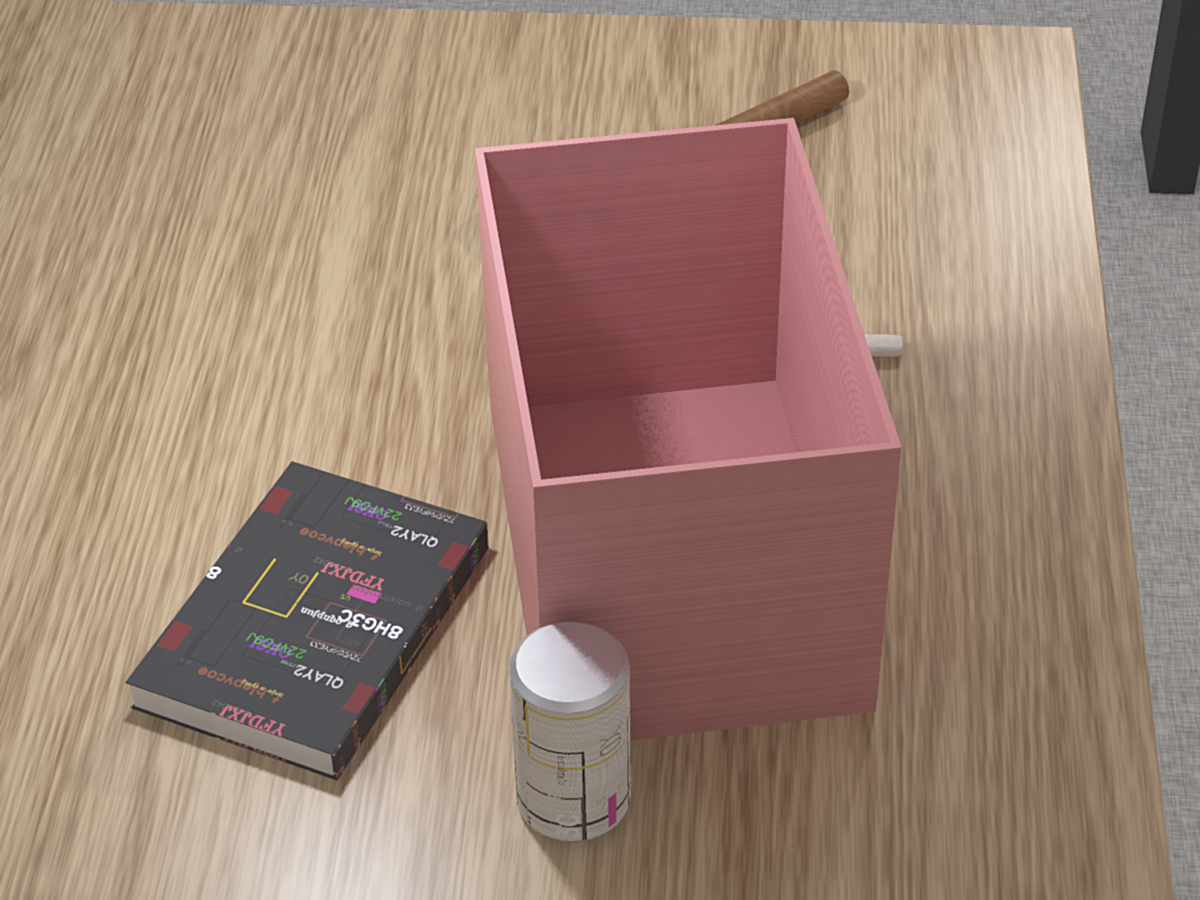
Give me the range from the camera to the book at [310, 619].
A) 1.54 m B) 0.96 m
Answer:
A
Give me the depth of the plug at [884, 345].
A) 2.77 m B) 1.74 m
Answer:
B
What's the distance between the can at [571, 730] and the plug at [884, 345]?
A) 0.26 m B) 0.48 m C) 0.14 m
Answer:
B
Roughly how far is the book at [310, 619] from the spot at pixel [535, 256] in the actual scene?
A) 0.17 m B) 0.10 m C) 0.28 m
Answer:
C
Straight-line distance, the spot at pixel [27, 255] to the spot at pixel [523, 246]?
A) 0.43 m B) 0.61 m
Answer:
A
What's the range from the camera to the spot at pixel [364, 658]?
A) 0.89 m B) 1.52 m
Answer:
B
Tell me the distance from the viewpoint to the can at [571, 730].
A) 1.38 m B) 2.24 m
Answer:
A
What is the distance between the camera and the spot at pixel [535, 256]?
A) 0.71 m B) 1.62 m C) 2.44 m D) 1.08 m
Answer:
B
